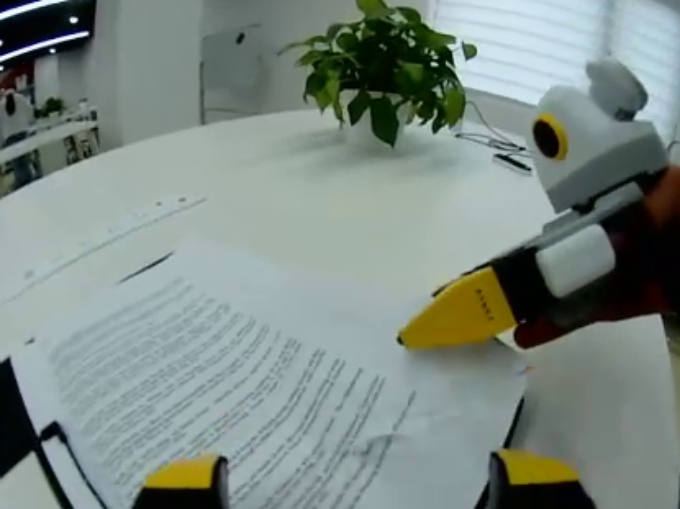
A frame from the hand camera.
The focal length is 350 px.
From the camera's viewpoint, the farther of point (279, 13) and point (466, 246) is point (279, 13).
Comparing how far point (330, 53) and point (317, 7) are from the camera, the farther is point (317, 7).
A string stretched from point (146, 393) to point (279, 13) would measure 3185 mm.
Checking point (163, 139) against point (120, 239), the farther from the camera turns out to be point (163, 139).
The z-distance from the camera to point (146, 393) is 166 mm.
